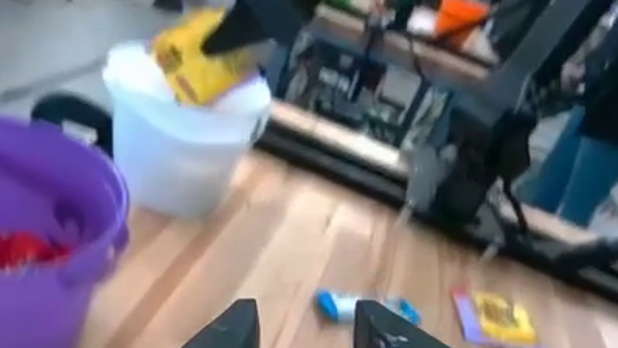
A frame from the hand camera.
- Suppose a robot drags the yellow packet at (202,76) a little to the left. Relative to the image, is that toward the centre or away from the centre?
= away from the centre
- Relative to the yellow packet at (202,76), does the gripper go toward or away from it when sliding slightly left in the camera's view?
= toward
